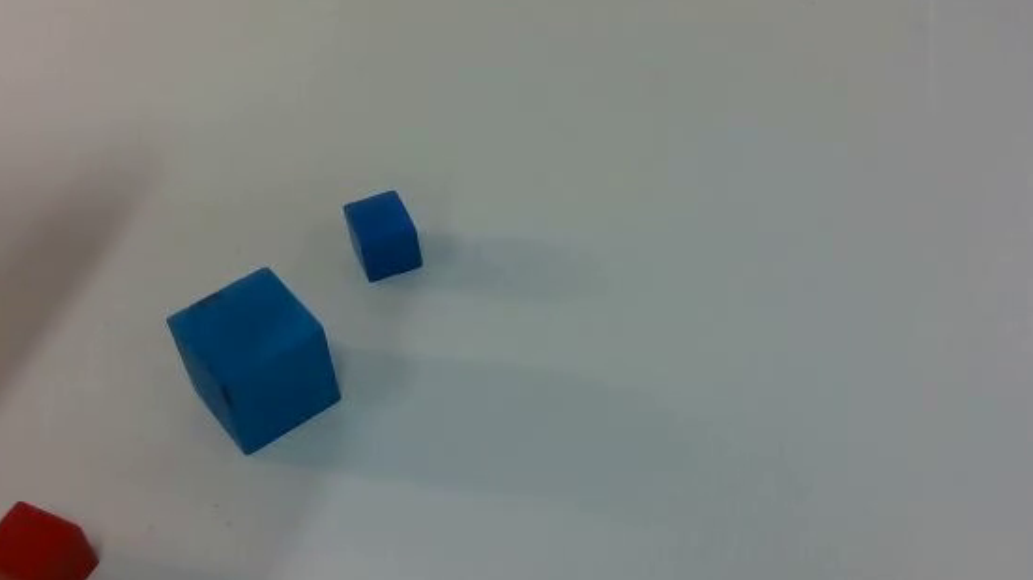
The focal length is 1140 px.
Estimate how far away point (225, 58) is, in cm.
69.6
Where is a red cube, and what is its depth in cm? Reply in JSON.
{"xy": [32, 558], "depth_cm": 43.6}
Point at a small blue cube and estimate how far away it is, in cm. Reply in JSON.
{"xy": [380, 234], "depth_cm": 54.5}
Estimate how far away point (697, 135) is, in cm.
62.1
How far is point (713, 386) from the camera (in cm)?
50.5
